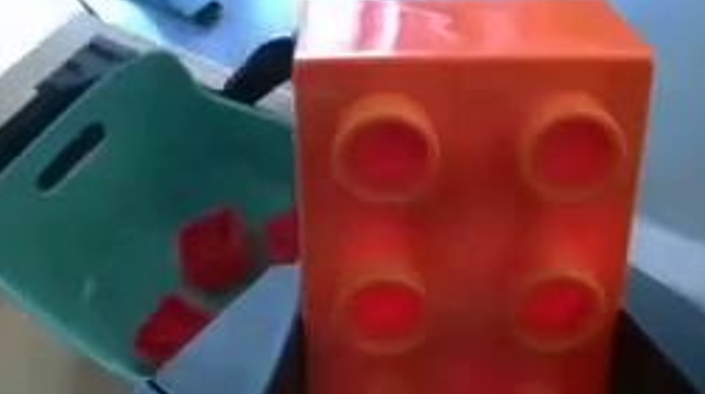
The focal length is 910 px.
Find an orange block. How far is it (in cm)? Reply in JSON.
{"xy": [468, 101], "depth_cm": 7.9}
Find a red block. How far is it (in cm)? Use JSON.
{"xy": [214, 244], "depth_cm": 44.7}
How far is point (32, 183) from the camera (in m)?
0.466
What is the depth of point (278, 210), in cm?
46.6
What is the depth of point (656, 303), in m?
0.091
